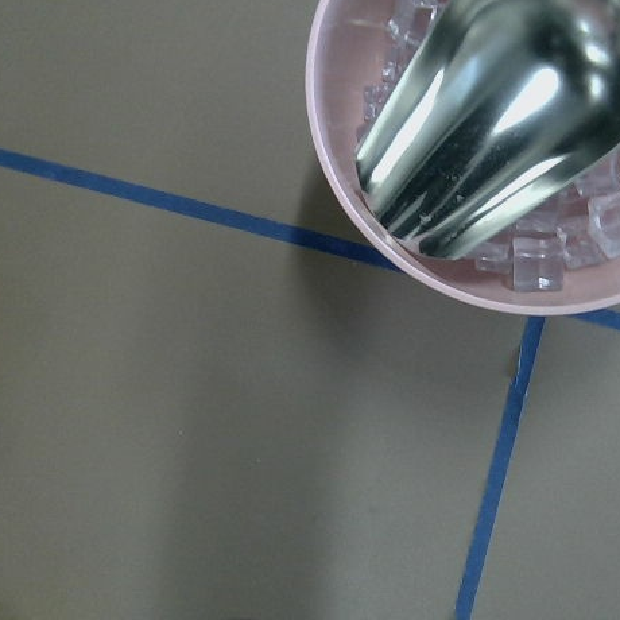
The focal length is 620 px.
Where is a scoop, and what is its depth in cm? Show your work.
Location: (530, 80)
Endpoints: (423, 41), (602, 156)
Size in pixels = √((602 − 423)² + (156 − 41)²) = 213 px
Physical size ≈ 9.6 cm
Depth = focal length × physical size / size in pixels = 620 × 9.6 / 213 = 27.9 cm
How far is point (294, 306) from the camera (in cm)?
35.7
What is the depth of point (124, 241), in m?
0.357
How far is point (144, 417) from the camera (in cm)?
35.3
